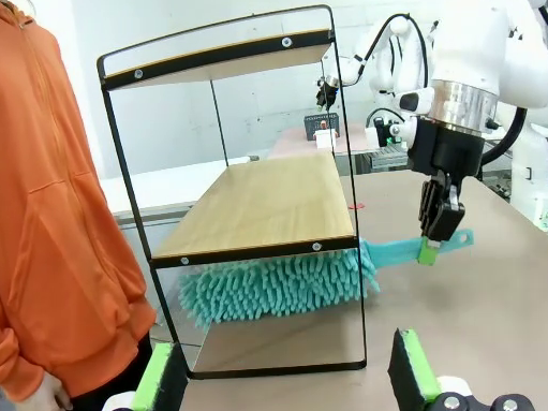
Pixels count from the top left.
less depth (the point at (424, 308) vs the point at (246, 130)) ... The point at (424, 308).
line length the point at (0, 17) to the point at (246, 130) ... 3.3 m.
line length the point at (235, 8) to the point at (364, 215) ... 3.2 m.
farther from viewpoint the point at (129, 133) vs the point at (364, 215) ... The point at (129, 133).
